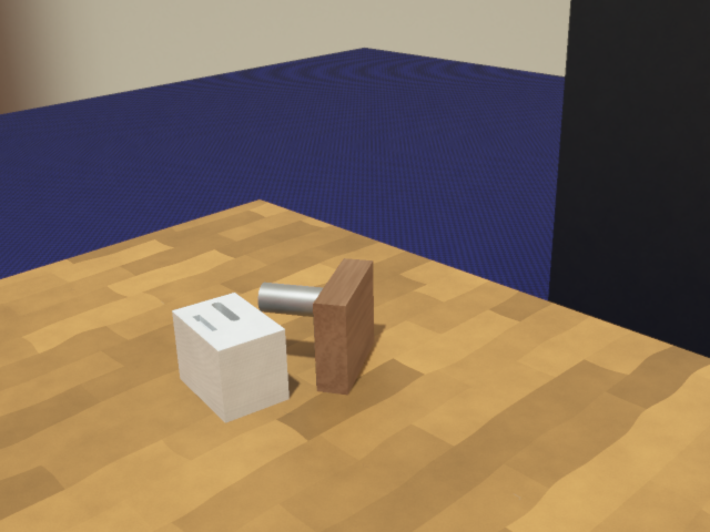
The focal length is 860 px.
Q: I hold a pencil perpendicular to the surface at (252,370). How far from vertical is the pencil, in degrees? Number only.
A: 90
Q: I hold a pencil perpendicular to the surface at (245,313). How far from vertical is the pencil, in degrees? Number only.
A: 1
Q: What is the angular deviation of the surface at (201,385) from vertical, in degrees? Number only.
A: 0
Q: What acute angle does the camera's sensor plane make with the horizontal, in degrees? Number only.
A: 67
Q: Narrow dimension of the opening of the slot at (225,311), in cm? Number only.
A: 0.7
